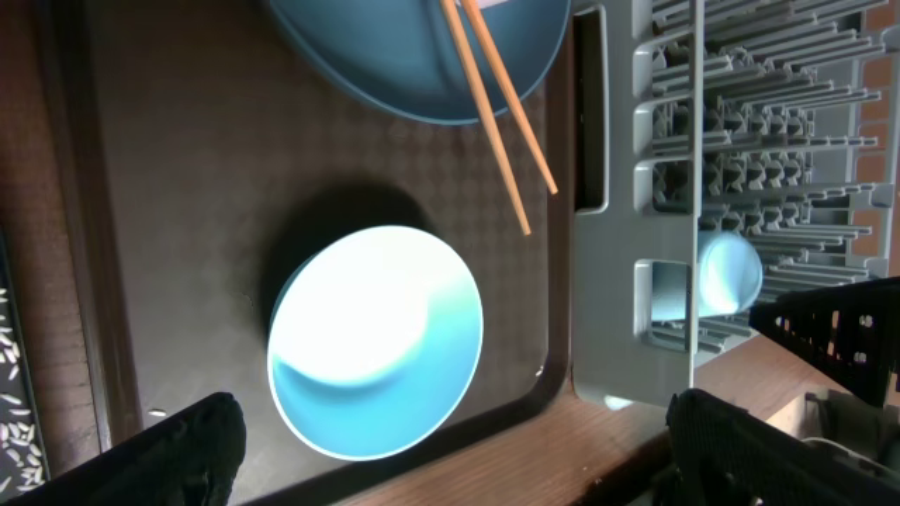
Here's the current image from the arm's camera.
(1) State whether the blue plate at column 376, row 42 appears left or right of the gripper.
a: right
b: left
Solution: b
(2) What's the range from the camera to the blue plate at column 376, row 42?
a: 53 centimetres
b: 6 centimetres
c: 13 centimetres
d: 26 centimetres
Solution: d
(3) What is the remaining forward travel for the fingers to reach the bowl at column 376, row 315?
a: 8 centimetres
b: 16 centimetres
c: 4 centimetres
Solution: b
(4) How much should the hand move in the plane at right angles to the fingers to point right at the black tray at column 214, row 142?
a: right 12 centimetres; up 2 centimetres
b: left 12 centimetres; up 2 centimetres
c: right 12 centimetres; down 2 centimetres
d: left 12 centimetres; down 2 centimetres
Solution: b
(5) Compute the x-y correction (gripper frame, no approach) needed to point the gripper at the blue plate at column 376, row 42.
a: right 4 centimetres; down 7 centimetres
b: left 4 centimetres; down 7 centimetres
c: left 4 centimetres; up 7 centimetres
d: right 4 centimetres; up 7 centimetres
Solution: c
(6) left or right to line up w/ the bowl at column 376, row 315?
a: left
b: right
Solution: a
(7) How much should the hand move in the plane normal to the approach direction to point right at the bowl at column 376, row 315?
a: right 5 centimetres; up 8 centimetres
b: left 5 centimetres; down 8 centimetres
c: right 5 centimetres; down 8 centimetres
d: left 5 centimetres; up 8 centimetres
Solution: b
